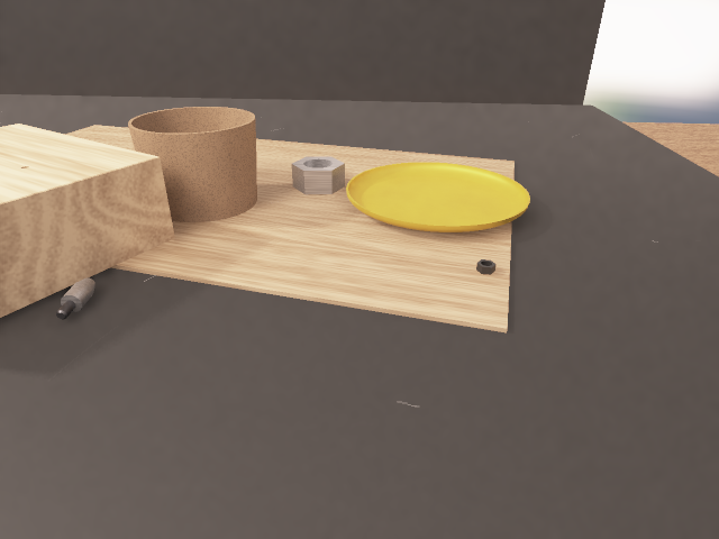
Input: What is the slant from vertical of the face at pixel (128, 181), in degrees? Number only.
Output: 0
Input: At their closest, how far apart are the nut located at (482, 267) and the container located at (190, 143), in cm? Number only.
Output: 17.9
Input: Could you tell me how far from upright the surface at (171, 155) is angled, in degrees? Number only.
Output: 4
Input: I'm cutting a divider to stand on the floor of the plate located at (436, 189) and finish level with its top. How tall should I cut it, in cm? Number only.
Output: 0.9
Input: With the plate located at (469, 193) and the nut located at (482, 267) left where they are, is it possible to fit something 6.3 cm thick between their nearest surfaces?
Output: No.
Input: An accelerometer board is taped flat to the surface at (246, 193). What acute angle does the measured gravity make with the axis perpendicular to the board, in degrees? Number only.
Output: 85
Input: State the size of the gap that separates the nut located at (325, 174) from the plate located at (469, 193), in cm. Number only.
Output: 1.1
